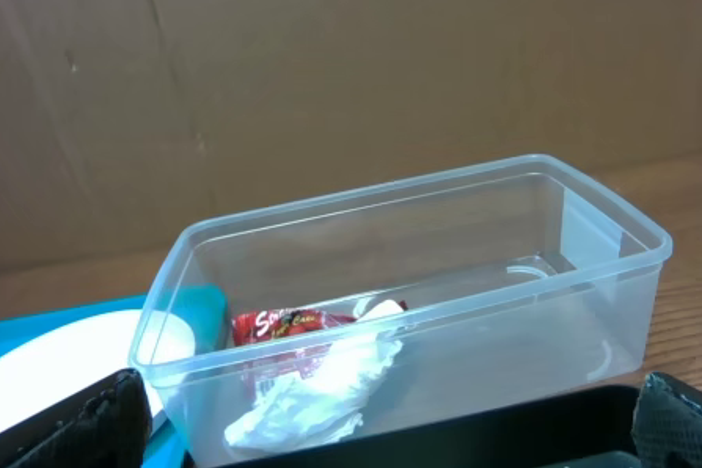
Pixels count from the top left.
Approach-axis distance from fingertips to the round white plate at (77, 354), please.
Options: 449 mm | 260 mm
Answer: 260 mm
Which side of the fingers is the round white plate on, and how far over?
Options: 262 mm to the right | 262 mm to the left
Answer: 262 mm to the left
